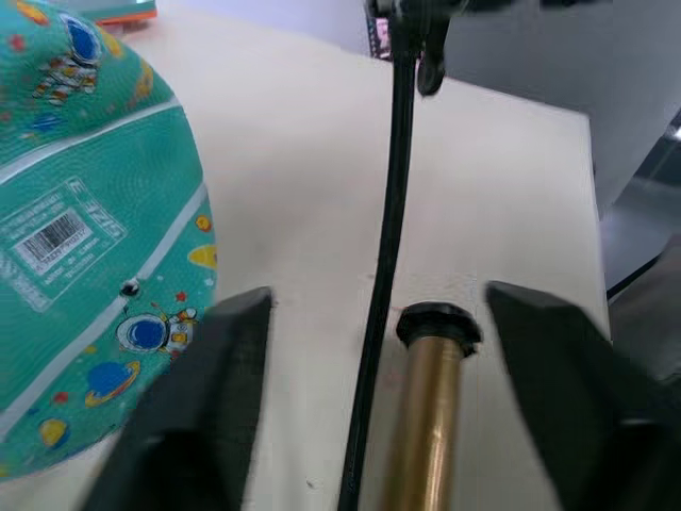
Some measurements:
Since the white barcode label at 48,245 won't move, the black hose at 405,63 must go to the left in the image to meet it.
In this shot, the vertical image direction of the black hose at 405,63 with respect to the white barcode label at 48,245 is up.
